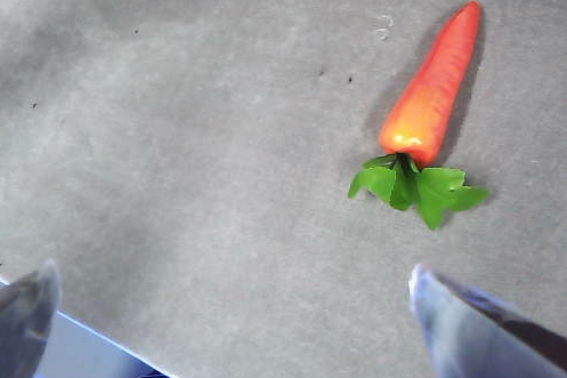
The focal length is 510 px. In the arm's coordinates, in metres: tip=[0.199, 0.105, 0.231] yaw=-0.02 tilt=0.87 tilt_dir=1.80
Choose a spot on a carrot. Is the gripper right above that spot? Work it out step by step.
Carrot: at (414, 129)
Where the gripper would land: (333, 373)
Offset right in the image ~ 0.067 m
Offset up in the image ~ 0.142 m
Image right, in the arm's axes = (cos(yaw), sin(yaw)) = (cos(-0.02), sin(-0.02)) = (1.000, -0.020)
Image up, in the arm's axes = (-sin(yaw), cos(yaw)) = (0.020, 1.000)
Move = offset right * image right + offset up * image up = 0.067 * (1.000, -0.020) + 0.142 * (0.020, 1.000) = (0.070, 0.141) m
Goal = tip + move = (0.199, 0.105) + (0.070, 0.141) = (0.269, 0.246) m
Length of the move = sqrt(0.070**2 + 0.141**2) = 0.157 m
Lined up (within 0.02 m)? 0.157 >= 0.02, so no
